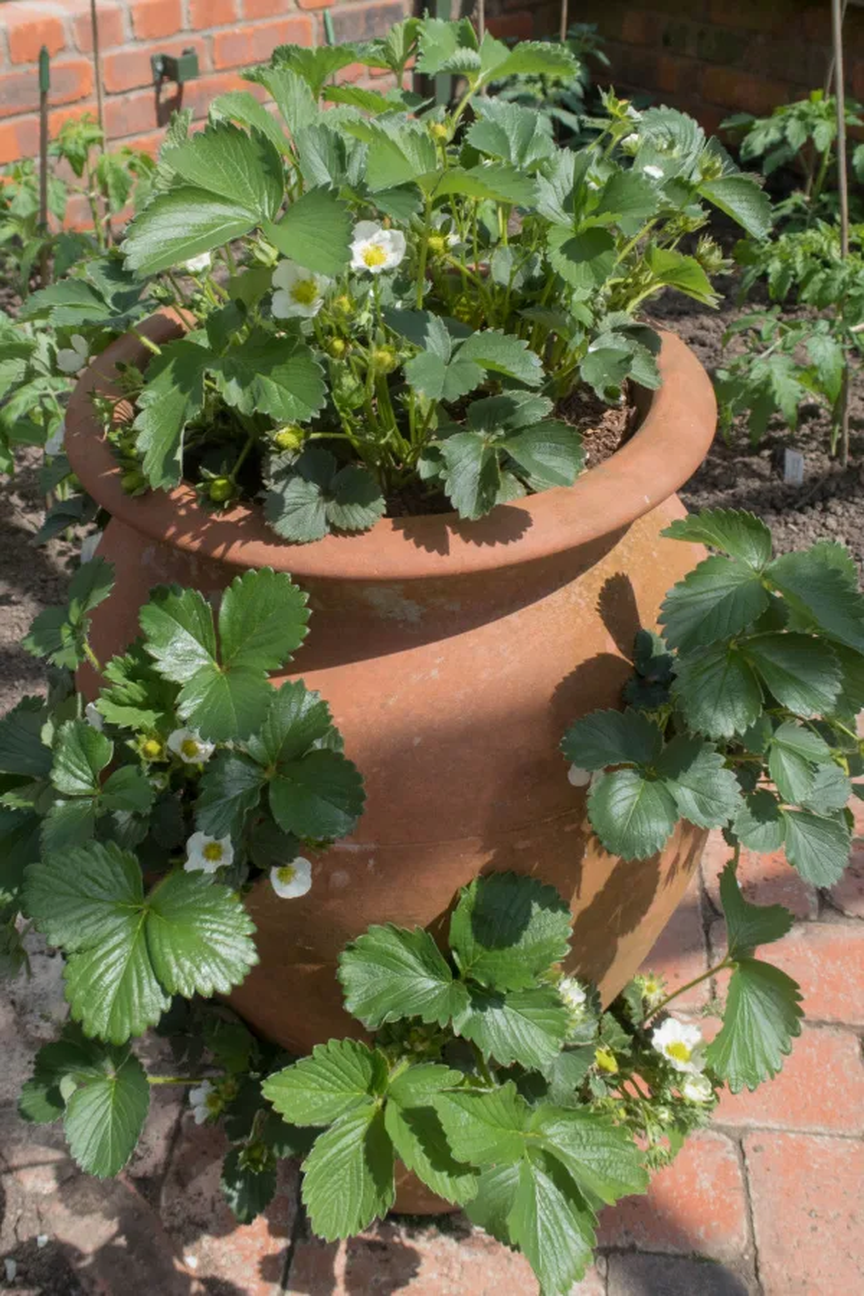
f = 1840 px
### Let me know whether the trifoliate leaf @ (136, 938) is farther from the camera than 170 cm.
no

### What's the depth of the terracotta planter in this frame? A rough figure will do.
103 cm

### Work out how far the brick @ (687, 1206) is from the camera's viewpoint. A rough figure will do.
127 cm

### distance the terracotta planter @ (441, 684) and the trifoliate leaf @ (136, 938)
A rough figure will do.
22 cm

